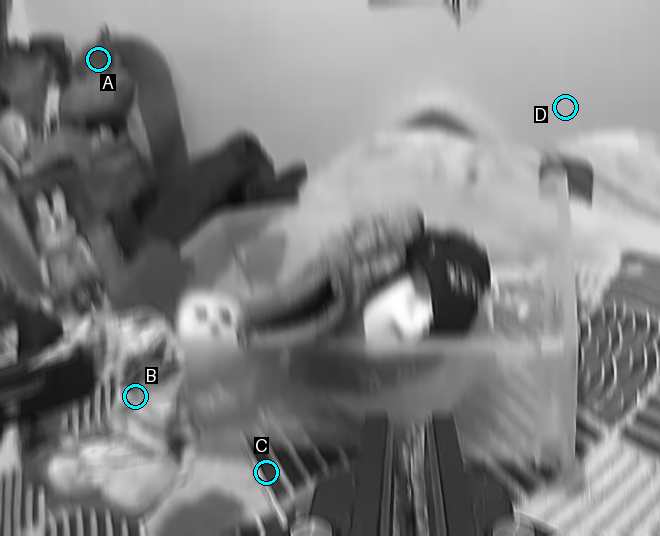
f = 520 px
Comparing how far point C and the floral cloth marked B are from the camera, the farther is point C.
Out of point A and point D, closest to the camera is point D.
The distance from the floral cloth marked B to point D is 1.51 meters.
